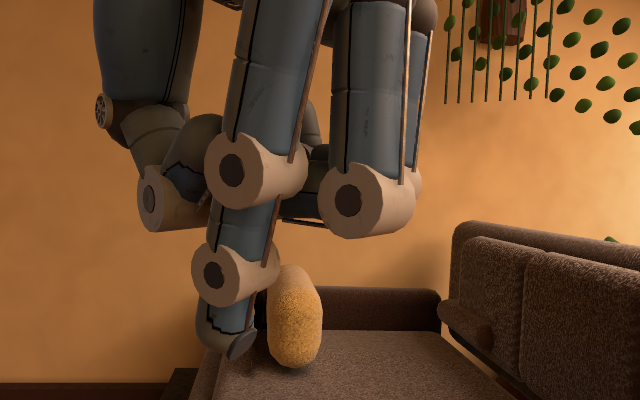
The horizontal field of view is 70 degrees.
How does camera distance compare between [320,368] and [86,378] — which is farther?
[86,378]

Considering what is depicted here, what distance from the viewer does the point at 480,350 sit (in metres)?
2.105

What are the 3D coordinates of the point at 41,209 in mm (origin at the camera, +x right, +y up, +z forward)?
(-1623, -55, 2690)

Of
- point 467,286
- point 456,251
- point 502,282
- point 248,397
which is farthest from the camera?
point 456,251

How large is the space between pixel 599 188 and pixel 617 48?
95.0 cm

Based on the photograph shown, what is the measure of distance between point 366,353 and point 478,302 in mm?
564

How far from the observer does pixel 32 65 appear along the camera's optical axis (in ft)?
8.732

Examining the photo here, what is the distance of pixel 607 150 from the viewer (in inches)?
122.85

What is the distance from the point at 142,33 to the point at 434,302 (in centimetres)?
264.2

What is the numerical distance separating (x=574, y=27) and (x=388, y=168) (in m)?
3.534

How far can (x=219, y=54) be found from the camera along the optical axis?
9.150 ft

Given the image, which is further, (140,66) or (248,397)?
(248,397)

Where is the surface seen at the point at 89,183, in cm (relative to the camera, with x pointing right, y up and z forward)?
(-135.8, 9.7, 271.8)

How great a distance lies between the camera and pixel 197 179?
0.600 ft

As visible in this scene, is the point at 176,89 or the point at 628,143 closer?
the point at 176,89

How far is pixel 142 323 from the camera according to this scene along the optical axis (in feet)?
9.114

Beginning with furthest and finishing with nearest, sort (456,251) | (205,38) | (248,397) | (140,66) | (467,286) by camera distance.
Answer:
(205,38)
(456,251)
(467,286)
(248,397)
(140,66)

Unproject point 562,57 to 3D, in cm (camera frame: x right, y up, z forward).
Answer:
(160.9, 94.5, 306.2)

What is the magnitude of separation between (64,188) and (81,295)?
63.9 centimetres

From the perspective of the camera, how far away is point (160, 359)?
2797mm

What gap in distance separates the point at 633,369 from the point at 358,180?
4.675 ft

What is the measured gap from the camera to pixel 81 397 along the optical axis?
2.660 m

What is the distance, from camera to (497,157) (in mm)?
3025
